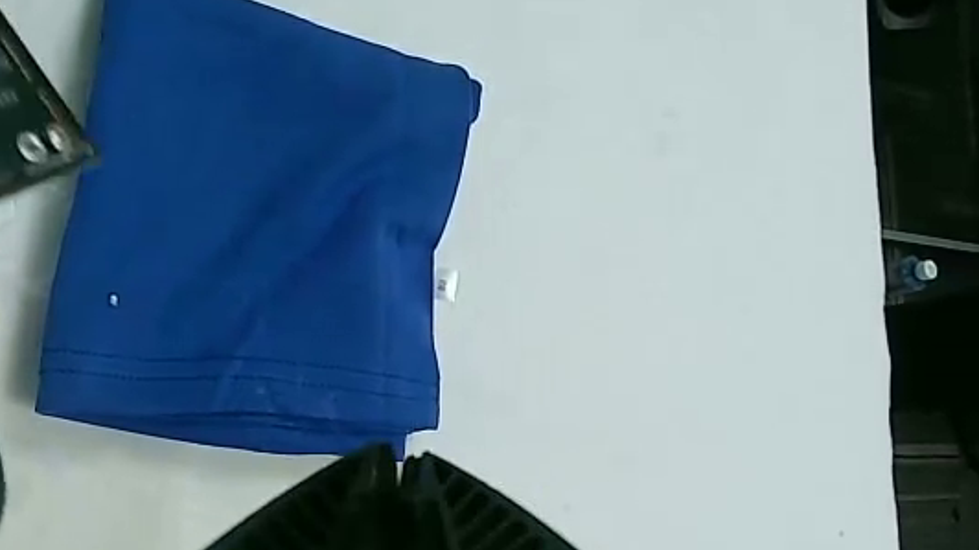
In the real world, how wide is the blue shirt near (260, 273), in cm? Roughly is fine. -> approx. 13 cm
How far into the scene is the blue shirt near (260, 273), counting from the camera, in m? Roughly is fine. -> approx. 0.30 m
